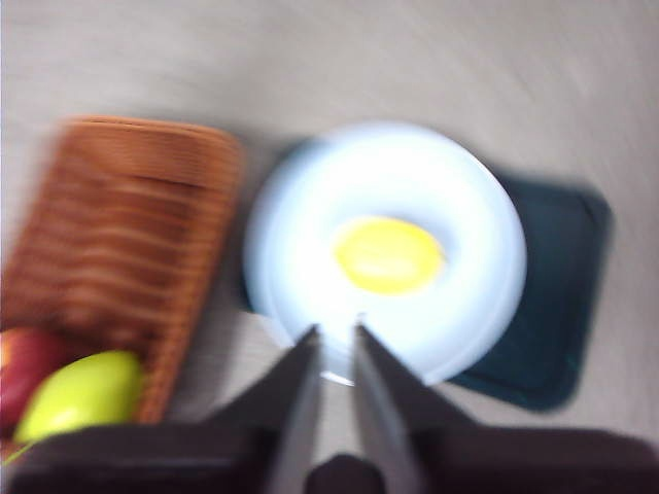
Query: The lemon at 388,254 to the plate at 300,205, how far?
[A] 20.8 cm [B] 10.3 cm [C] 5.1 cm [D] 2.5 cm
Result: B
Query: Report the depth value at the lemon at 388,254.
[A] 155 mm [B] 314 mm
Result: B
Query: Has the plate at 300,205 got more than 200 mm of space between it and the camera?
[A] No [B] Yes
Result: B
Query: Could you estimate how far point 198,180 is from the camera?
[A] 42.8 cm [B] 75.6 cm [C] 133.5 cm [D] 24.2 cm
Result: A
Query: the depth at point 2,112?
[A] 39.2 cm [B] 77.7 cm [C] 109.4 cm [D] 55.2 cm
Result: D
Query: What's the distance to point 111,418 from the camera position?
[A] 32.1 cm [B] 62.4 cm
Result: A
